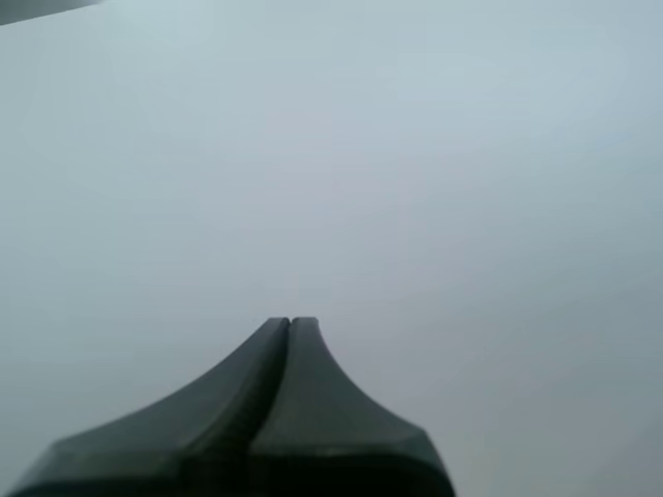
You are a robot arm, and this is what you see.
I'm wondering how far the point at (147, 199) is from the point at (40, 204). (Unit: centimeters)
approximately 11.5 cm

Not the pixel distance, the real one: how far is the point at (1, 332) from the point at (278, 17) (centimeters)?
approximately 43.3 cm

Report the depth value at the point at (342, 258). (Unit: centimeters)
approximately 39.5 cm

